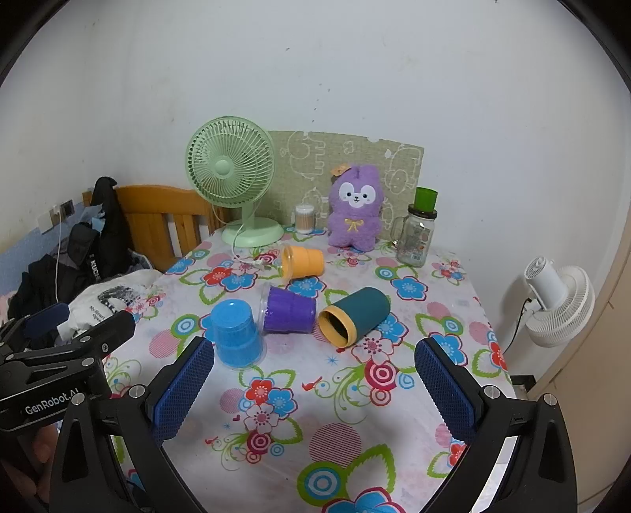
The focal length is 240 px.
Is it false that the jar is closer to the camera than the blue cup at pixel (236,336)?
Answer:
yes
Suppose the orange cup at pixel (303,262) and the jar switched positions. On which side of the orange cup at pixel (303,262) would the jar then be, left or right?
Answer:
left
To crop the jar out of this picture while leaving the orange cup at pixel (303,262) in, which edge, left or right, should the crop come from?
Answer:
right
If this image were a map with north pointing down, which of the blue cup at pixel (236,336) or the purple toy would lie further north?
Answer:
the blue cup
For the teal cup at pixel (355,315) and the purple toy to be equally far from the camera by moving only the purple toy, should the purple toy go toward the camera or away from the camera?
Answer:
toward the camera
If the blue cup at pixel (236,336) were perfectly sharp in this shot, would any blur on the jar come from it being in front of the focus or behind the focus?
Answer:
behind the focus
